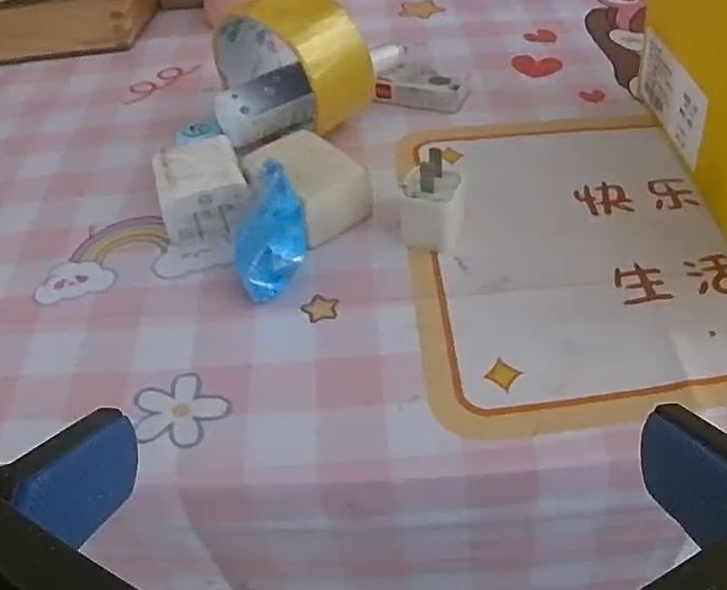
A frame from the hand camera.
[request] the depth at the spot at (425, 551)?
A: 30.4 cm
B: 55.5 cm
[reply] A
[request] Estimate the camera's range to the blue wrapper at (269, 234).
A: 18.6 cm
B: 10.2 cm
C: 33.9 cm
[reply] C
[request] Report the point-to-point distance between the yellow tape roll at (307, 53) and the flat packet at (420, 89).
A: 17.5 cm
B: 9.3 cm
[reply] B
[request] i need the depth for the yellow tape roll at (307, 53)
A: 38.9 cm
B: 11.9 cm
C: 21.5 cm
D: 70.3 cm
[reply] A
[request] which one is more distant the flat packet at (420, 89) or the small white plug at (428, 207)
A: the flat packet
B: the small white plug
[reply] A
